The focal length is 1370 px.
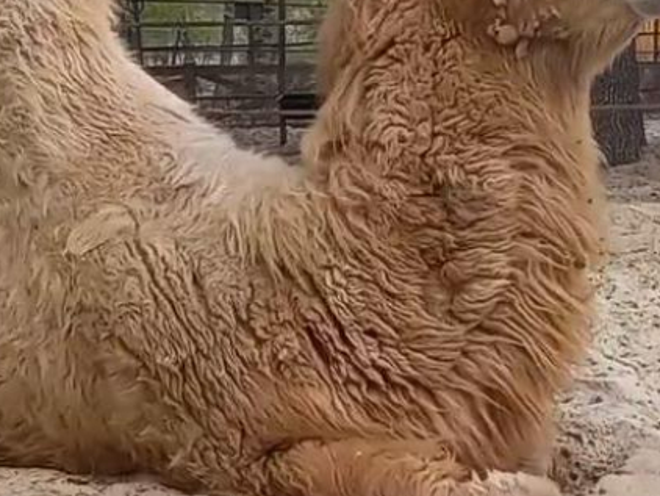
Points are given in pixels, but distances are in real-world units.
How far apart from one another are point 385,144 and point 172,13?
9585mm

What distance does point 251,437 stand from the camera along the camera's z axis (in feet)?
9.85

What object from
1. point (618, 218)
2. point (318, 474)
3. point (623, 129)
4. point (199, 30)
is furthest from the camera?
point (199, 30)

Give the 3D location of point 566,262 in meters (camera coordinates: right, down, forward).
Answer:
(0.52, 0.03, 3.05)

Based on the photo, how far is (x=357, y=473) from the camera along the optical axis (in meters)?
2.86

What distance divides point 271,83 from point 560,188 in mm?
9124

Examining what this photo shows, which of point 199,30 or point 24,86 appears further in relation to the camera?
point 199,30

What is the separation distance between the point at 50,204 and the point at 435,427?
1.07 meters

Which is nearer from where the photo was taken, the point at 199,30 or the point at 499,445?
the point at 499,445

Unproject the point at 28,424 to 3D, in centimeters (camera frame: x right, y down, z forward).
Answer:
(-73, 43, 327)

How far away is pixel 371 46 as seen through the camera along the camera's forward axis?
124 inches

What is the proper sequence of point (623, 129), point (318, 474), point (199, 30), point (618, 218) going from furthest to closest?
point (199, 30)
point (623, 129)
point (618, 218)
point (318, 474)

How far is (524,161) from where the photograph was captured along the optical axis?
305cm

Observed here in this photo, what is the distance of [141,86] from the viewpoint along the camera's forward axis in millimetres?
3549

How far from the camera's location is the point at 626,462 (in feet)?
11.1

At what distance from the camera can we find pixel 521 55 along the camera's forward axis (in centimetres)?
310

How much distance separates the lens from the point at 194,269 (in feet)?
10.2

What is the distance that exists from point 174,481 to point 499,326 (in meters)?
0.81

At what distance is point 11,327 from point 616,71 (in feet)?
24.8

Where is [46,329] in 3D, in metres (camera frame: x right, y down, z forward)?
(-0.67, 0.19, 3.19)

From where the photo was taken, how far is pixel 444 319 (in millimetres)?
3010

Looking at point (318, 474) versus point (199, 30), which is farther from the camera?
point (199, 30)

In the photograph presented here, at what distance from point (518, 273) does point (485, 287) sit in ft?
0.26
